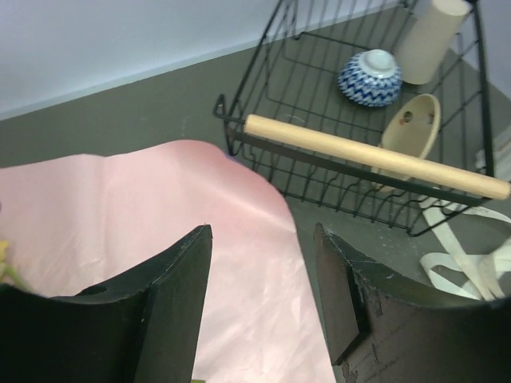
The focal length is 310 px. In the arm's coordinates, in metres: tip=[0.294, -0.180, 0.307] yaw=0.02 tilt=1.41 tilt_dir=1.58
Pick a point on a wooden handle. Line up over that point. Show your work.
Wooden handle: pixel (481, 185)
Spot straight below the gripper: (245, 323)
Gap right in the image ~ 0.204 m
Gap up in the image ~ 0.090 m
Image right, in the arm's axes = (cos(yaw), sin(yaw)) = (cos(0.02), sin(0.02)) = (1.000, 0.020)
Image up, in the arm's axes = (-sin(yaw), cos(yaw)) = (-0.020, 1.000)
Move = gap right * image right + gap up * image up = 0.204 * (1.000, 0.020) + 0.090 * (-0.020, 1.000) = (0.202, 0.094) m
Goal = tip + move = (0.294, -0.180) + (0.202, 0.094) = (0.496, -0.086) m
Length of the move = sqrt(0.202**2 + 0.094**2) = 0.223 m
Lined up before the move (within 0.02 m)? 0.223 >= 0.02, so no
